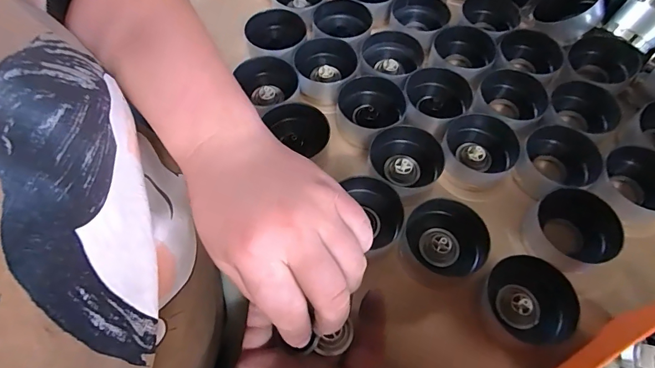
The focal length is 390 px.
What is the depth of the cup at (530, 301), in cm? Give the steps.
Opposite edges: (481, 303), (579, 303)
Real size ≈ 7.3 cm
Size in the image = 579 - 481 = 98 px
Distance from the camera = focal length × real size / size in the image = 390 × 7.3 / 98 = 29.1 cm
